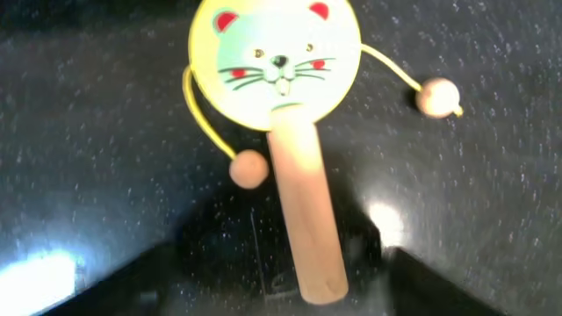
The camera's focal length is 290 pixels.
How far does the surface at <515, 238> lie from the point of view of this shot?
The depth is 10.2 cm.
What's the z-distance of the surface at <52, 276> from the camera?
9.2 cm.
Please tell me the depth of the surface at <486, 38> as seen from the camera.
Its depth is about 9.7 cm.
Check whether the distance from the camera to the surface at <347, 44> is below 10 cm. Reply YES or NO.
YES
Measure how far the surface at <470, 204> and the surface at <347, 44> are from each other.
Estimated: 7.1 cm.
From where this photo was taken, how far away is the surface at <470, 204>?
10.0 cm or so.
